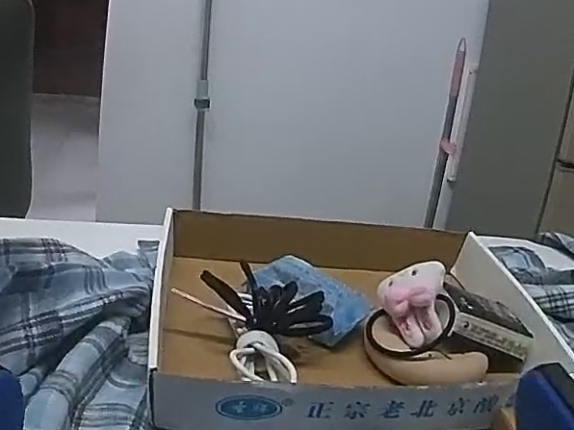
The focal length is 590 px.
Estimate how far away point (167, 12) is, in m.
1.385
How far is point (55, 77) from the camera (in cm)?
393.6
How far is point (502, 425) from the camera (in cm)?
29.1
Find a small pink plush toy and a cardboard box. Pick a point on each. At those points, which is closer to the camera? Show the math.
Small pink plush toy: pixel (407, 295), depth ~ 35.0 cm
Cardboard box: pixel (344, 395), depth ~ 27.6 cm
Compare the depths: 27.6 < 35.0
Closer: cardboard box
